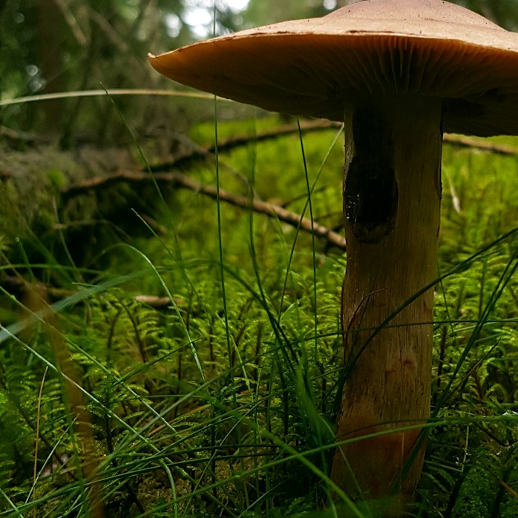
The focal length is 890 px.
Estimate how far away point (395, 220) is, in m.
0.165
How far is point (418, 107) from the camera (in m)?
0.168
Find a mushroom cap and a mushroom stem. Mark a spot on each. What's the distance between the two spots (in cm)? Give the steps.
Mushroom cap: pixel (411, 63), depth ≈ 15.1 cm
Mushroom stem: pixel (387, 292), depth ≈ 16.5 cm
Gap in the image plane ≈ 4.0 cm
Depth gap = 16.5 − 15.1 = 1.4 cm
Distance = √(gap in the image plane² + depth gap²) = √(4.0² + 1.4²) = 4.2 cm
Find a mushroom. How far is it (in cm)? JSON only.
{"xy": [401, 174], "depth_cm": 16.5}
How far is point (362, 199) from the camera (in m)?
0.165
